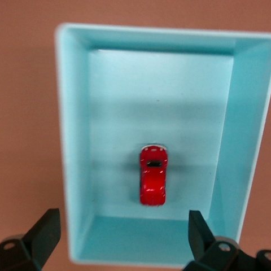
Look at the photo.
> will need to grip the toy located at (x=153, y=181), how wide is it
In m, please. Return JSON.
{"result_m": 0.040}
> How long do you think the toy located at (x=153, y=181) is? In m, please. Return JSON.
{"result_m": 0.099}
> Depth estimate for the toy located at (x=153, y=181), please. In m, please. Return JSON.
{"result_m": 0.343}
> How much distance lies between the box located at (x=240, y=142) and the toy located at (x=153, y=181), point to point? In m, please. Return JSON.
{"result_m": 0.141}
